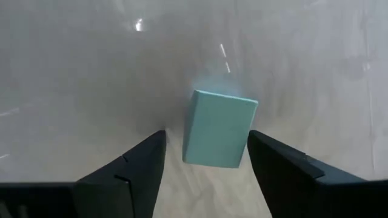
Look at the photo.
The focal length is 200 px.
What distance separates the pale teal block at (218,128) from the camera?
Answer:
around 9.6 cm
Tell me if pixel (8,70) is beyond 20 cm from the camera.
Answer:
no
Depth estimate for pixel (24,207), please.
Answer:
around 3.5 cm
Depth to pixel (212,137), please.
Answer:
around 9.7 cm
